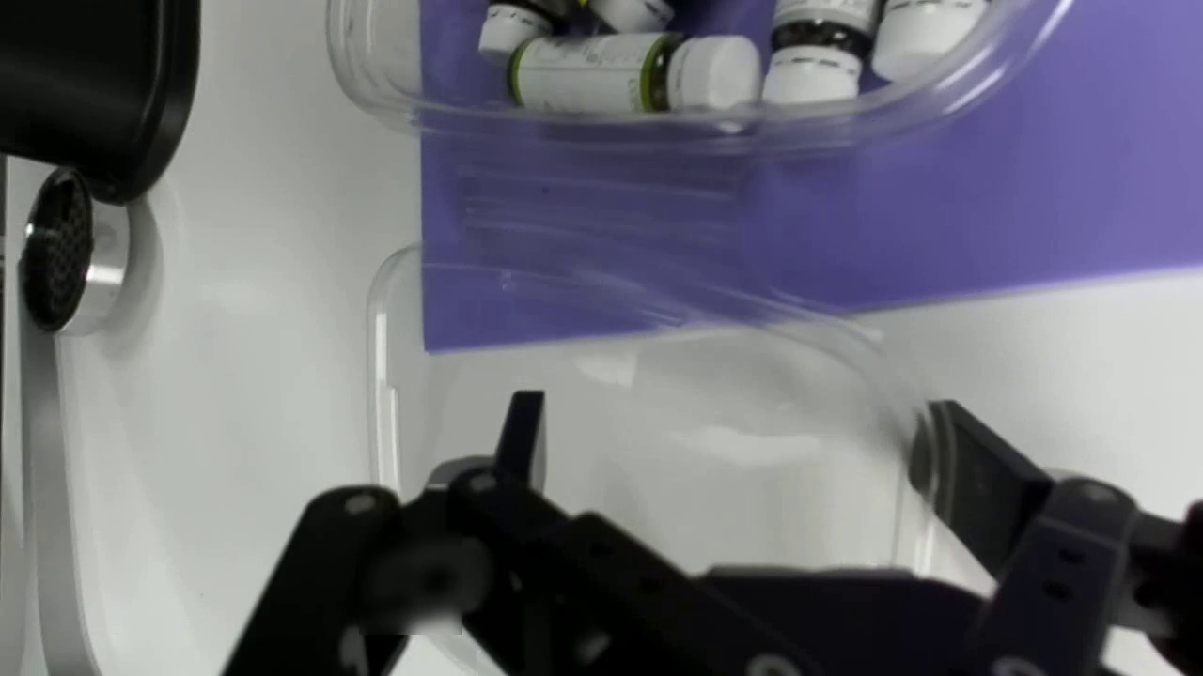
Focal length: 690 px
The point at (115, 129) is 0.024 m above the work surface.
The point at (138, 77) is 0.018 m above the work surface.
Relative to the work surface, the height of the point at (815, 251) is 0.000 m.
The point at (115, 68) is 0.028 m above the work surface.
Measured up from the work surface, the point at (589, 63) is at 0.031 m.
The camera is 0.182 m above the work surface.
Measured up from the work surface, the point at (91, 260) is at 0.034 m.
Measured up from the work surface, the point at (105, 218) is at 0.027 m.
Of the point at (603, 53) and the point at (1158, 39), the point at (1158, 39) is lower.
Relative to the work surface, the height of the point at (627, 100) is 0.030 m.
